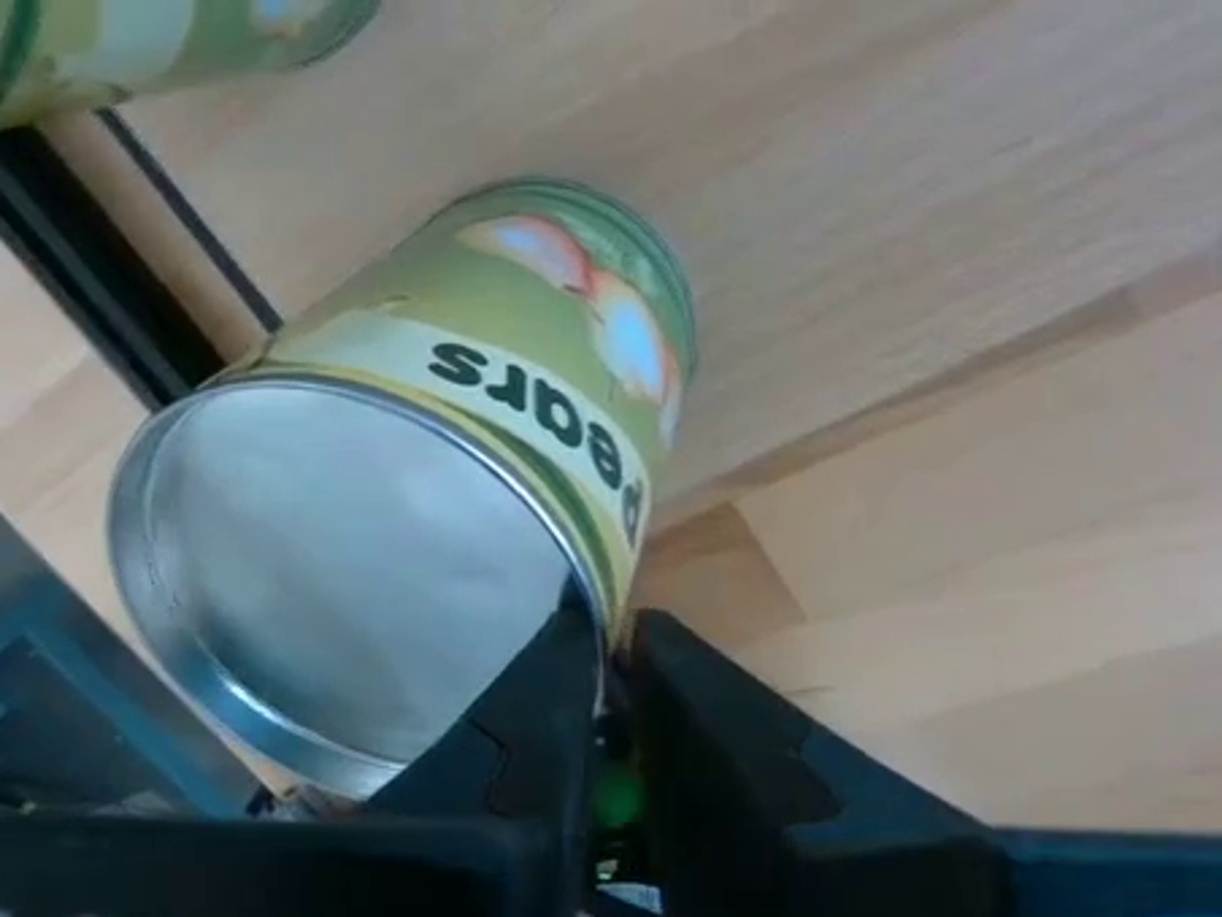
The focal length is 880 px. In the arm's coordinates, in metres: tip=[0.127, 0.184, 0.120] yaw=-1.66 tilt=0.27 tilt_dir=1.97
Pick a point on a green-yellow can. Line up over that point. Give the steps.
Green-yellow can: pixel (439, 515)
Going straight down, the gripper lands at: (677, 390)
Offset right in the image ≈ -0.023 m
Offset up in the image ≈ 0.012 m (measured in the arm's xy plane; from this camera angle, the point appears below the landing spot)
Image right, in the arm's axes = (cos(yaw), sin(yaw)) = (cos(-1.66), sin(-1.66)) = (-0.089, -0.996)
Image up, in the arm's axes = (-sin(yaw), cos(yaw)) = (0.996, -0.089)
Move = offset right · image right + offset up · image up = -0.023 · (-0.089, -0.996) + 0.012 · (0.996, -0.089) = (0.014, 0.022) m
Target = tip + move = (0.127, 0.184) + (0.014, 0.022) = (0.141, 0.206) m
Length of the move = √(0.014² + 0.022²) = 0.026 m
Already lined up (within 0.02 m)? 0.026 ≥ 0.02, so no
